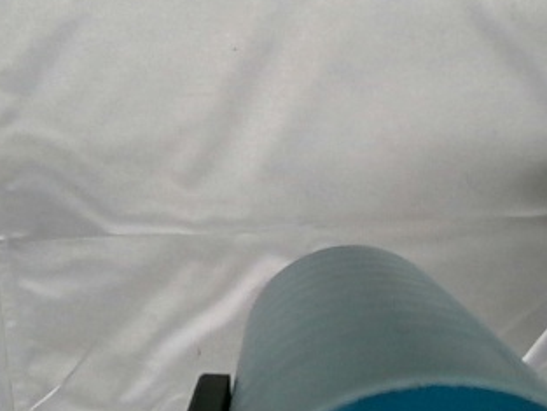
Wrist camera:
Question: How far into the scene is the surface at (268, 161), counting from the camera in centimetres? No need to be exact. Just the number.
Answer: 44

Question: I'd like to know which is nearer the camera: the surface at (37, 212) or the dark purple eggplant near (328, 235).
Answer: not in frame

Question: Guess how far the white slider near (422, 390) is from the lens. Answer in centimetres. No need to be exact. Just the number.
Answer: not found

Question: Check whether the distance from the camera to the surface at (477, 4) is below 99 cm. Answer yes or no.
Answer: yes

